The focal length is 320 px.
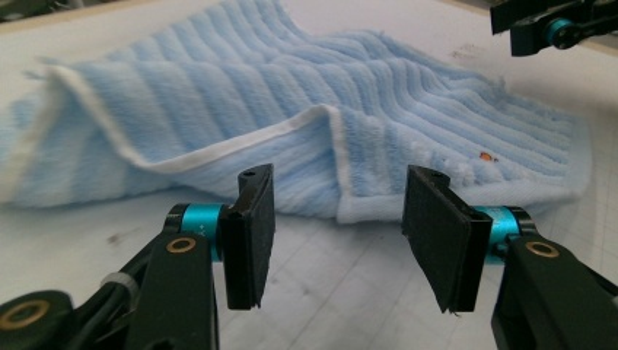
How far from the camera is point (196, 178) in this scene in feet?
0.483

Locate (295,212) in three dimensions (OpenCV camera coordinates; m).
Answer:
(-0.007, 0.019, 0.158)

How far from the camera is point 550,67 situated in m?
0.324

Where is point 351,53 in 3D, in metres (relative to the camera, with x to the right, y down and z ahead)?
(0.033, -0.095, 0.247)

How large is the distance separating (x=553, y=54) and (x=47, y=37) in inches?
19.70

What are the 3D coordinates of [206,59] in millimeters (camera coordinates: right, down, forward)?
(-85, -96, 260)

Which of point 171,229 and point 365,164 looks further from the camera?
point 365,164

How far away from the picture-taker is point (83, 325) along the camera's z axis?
53mm

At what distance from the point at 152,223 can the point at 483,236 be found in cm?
13.9

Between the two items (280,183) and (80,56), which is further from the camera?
(80,56)

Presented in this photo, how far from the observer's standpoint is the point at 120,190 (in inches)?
6.05

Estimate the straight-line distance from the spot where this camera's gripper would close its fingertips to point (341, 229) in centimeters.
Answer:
4.7

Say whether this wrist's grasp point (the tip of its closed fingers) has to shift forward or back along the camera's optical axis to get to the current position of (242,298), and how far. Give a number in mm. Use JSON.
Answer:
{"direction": "back", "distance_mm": 38}

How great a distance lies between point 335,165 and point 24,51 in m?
0.266

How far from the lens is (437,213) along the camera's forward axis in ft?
0.274

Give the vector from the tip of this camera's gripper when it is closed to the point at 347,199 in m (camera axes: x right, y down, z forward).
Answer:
(0.009, 0.004, 0.040)

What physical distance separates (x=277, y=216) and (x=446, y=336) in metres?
0.090

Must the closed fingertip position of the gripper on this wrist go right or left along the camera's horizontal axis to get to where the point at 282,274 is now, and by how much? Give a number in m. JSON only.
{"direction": "left", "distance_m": 0.021}

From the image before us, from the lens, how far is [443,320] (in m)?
0.130

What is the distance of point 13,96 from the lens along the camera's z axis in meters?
0.205

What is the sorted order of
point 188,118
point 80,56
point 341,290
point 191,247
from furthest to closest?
point 80,56 → point 188,118 → point 341,290 → point 191,247

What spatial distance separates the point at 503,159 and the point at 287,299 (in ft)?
0.530

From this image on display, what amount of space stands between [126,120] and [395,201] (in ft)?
0.427

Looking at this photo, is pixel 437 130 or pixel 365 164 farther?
pixel 437 130

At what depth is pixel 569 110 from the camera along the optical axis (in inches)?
10.49

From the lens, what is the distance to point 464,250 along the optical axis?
72 mm

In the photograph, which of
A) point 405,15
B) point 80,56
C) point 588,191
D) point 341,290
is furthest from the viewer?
point 405,15
